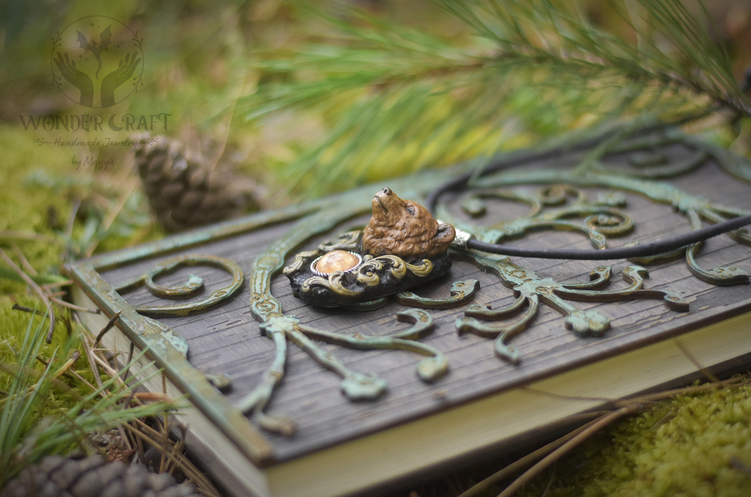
| true length of the pine cone near <189, 186> | 49 mm |
| the orange cabochon stone length | 13 mm |
| the bear pendant distance from viewpoint | 272 mm |
| the ornate metal swirl near <184, 287>-the pine cone near <189, 186> closer to camera | the ornate metal swirl |
| the bear pendant grasp width | 28 mm |
| the pine cone near <189, 186> aperture needed | 30 mm |
